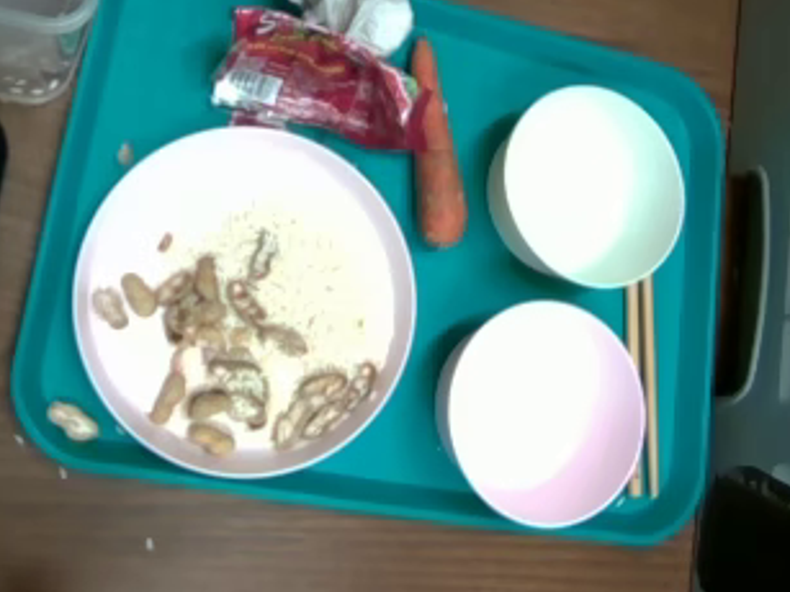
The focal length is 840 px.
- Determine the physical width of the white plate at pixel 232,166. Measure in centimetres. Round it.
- about 18 cm
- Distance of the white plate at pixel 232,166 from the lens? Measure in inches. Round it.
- about 18 in
